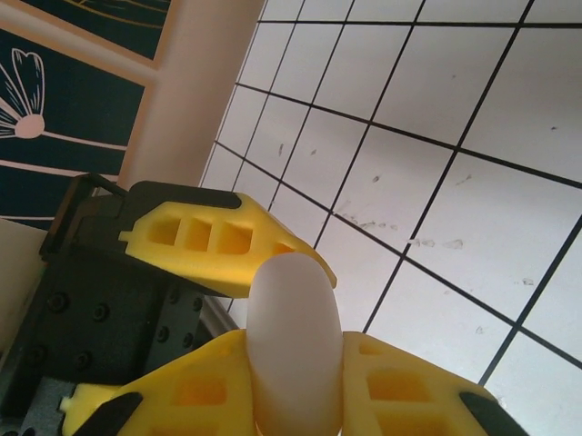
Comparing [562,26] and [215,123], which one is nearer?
[562,26]

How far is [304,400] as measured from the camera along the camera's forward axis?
0.229 feet

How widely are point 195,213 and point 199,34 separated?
58.5 centimetres

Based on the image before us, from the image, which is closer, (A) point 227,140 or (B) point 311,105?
(B) point 311,105

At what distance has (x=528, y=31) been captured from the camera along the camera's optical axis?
10.44 inches

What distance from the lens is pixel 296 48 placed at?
1.566 ft

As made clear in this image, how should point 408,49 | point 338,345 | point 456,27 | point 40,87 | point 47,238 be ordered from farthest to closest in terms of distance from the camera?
point 40,87, point 408,49, point 456,27, point 47,238, point 338,345

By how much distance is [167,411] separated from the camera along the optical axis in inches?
2.33

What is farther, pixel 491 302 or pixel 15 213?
pixel 15 213

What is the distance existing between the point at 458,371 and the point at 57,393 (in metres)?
0.257

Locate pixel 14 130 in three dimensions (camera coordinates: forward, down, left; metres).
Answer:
(0.510, -0.131, 0.397)

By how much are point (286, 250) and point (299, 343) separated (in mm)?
39

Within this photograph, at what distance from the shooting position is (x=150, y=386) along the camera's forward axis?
0.220 ft

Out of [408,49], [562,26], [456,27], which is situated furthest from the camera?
[408,49]

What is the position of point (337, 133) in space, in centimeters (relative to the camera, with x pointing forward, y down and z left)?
(39.7, -9.8, -5.2)

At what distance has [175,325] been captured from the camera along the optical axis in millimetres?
154

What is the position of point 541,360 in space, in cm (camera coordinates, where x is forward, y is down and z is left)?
(22.9, 8.9, -16.2)

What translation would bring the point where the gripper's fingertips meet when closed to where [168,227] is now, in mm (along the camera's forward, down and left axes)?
(24, -33, 42)

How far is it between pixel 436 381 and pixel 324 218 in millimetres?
326

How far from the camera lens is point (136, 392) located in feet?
0.210

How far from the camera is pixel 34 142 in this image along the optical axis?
529mm

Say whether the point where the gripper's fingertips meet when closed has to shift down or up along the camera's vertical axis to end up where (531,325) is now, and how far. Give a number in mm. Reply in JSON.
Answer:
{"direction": "down", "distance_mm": 35}

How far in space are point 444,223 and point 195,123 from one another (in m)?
0.495

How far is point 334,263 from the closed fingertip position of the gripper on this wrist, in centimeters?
28.2

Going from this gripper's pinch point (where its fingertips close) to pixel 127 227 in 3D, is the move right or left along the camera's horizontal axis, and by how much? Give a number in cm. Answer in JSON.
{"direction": "left", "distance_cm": 5.5}

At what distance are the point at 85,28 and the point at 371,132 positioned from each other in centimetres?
44.7

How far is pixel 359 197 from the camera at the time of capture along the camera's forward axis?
361mm
